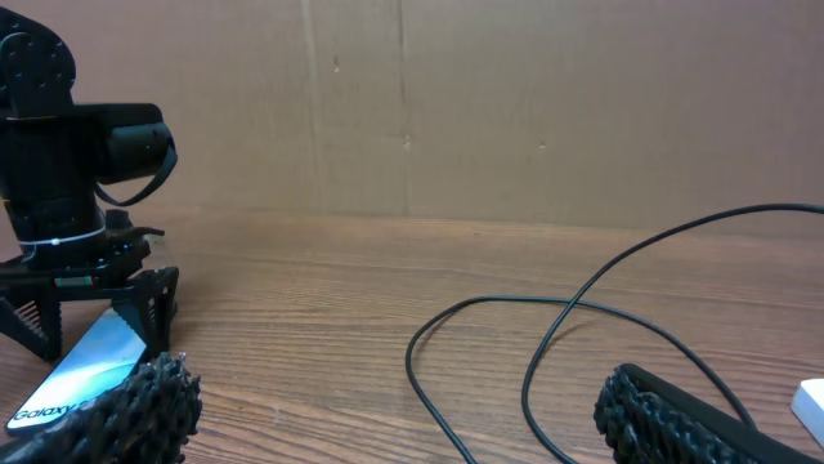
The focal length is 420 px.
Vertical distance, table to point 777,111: 15.7 cm
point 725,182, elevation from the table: 6.9 cm
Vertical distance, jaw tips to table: 18.6 cm
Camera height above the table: 25.8 cm
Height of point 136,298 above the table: 7.8 cm
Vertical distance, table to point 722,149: 11.0 cm
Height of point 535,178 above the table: 6.6 cm
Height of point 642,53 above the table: 22.6 cm
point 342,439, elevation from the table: 0.0 cm
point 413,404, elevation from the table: 0.0 cm
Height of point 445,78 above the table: 20.2 cm
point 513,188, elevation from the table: 5.0 cm
